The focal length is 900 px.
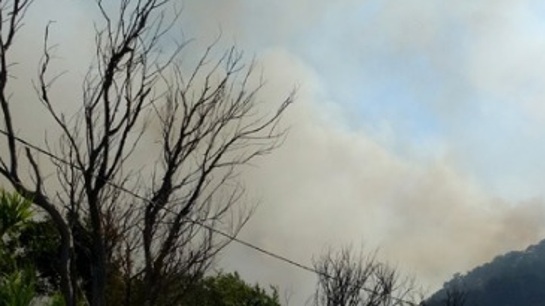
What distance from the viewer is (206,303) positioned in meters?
50.8

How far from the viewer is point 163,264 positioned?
2150cm

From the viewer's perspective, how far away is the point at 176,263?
71.0ft

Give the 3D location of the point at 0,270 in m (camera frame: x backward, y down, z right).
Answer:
(-12.89, 1.69, -3.86)

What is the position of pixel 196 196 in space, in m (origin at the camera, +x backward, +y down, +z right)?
(-22.05, 1.07, -1.86)

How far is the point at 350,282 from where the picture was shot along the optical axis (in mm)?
47085

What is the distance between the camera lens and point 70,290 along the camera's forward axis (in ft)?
61.2

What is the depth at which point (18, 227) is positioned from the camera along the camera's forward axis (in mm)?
12898

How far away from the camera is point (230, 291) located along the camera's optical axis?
57124 millimetres

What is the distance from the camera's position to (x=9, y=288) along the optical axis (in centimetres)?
1225

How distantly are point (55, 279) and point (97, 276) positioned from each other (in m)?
14.1

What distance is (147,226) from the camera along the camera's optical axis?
70.5ft

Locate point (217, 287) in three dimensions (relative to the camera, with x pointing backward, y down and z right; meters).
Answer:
(-56.31, 8.46, -3.47)
